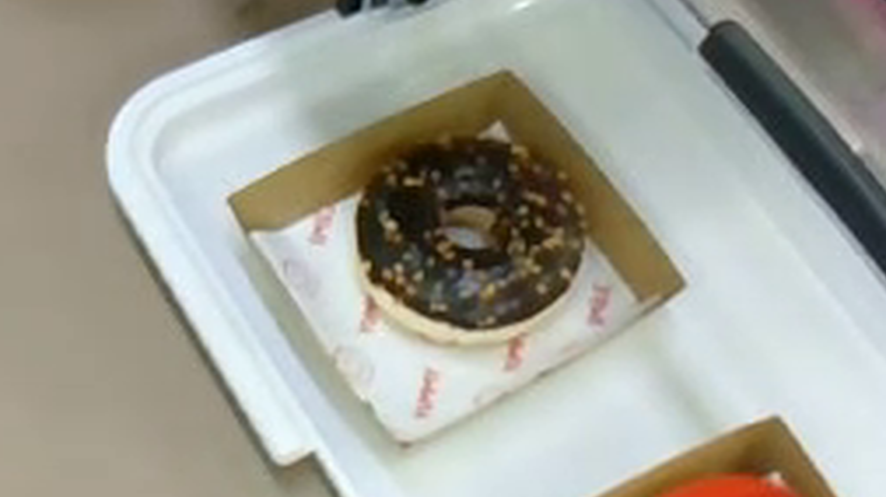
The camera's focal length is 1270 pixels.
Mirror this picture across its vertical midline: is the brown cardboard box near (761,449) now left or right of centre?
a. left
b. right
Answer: a.
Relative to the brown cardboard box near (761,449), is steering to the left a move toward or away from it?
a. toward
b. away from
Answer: b.
